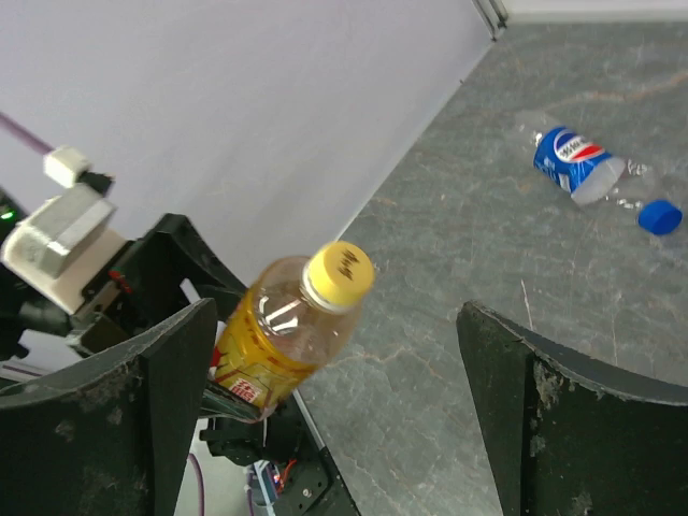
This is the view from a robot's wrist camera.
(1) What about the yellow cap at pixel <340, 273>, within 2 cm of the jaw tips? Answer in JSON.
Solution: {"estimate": false}
